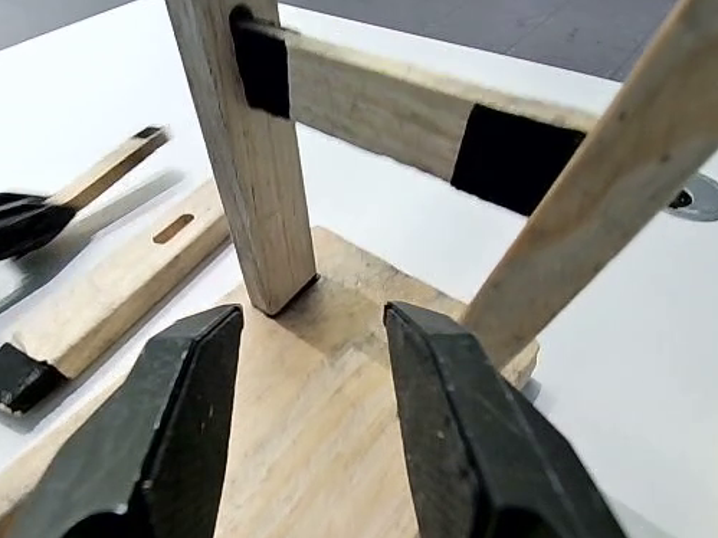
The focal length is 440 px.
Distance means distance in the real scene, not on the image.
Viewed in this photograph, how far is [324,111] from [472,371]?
0.097 m

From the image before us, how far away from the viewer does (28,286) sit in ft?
0.861

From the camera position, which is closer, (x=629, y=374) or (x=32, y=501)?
(x=32, y=501)

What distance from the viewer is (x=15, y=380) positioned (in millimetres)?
203

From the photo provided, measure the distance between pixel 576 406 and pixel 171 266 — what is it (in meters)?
0.222

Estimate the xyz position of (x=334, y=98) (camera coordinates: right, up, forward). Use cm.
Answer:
(-0.7, 5.0, 13.1)

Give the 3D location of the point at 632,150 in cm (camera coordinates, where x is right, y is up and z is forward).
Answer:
(5.4, 2.3, 9.3)

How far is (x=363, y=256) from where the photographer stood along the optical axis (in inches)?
9.60

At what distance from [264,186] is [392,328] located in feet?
0.334

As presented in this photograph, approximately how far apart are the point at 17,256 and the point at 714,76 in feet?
1.163

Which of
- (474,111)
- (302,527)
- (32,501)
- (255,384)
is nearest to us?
(32,501)

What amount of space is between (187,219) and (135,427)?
0.775 feet

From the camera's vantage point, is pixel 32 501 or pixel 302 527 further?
pixel 302 527

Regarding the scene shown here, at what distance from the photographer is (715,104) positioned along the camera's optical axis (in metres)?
0.085

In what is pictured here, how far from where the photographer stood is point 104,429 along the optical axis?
56 mm

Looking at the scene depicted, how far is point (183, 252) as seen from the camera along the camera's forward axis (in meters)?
0.253

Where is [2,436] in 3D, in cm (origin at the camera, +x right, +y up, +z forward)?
(-17.7, -8.3, 19.8)

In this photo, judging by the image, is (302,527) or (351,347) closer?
(302,527)

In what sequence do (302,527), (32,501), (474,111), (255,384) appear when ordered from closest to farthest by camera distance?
(32,501), (474,111), (302,527), (255,384)

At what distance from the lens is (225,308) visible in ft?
0.304

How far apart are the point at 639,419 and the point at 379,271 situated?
0.136 m

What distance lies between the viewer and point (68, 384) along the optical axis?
8.53 inches

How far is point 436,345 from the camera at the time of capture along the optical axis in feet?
0.243
